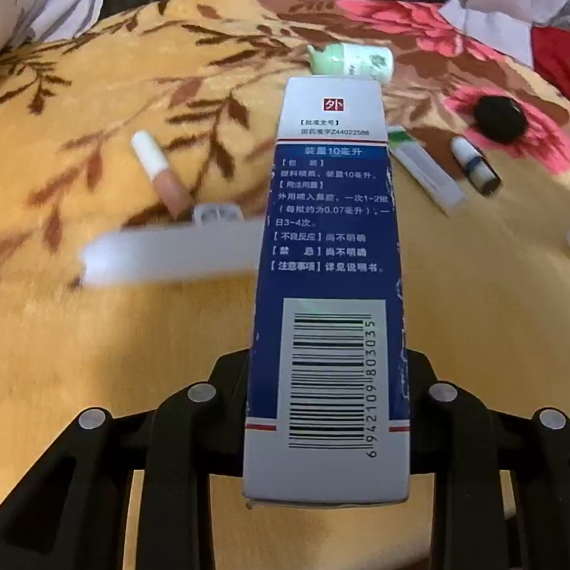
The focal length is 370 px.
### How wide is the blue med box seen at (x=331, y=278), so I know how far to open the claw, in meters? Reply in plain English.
The true width of the blue med box seen at (x=331, y=278) is 0.032 meters.

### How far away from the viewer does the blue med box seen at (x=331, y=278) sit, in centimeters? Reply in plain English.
The blue med box seen at (x=331, y=278) is at a depth of 8.0 centimeters.

